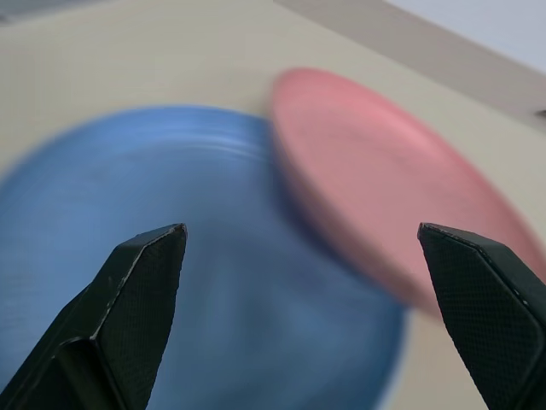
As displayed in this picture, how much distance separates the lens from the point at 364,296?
0.164 m

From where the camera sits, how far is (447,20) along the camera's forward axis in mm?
502

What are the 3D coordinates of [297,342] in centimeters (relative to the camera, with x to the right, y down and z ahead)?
(1.0, 5.8, 14.4)

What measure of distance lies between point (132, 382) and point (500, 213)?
0.251 m

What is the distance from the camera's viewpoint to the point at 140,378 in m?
0.069

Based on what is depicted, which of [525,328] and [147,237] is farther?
[147,237]

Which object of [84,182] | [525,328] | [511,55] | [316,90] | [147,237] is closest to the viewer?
[525,328]

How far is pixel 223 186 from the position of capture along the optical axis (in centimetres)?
18.9

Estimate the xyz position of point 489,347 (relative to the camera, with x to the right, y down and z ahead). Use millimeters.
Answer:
(45, 29, 70)

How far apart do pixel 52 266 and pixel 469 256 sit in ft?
0.489

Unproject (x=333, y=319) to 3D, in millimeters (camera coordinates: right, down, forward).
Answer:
(27, 52, 154)

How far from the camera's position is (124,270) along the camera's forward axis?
0.067 m

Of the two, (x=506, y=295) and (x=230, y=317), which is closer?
(x=506, y=295)

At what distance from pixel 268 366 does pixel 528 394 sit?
0.095 m

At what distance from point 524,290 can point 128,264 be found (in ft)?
0.252

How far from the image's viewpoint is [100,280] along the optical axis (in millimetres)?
66

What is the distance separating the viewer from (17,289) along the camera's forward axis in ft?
0.415

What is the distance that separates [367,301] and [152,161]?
0.443 ft

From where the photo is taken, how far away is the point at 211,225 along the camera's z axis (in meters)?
0.172

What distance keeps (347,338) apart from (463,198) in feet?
0.517

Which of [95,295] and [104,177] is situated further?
[104,177]

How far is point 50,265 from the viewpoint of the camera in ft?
0.450

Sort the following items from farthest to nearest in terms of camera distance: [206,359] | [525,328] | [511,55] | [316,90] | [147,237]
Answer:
[511,55] → [316,90] → [206,359] → [147,237] → [525,328]
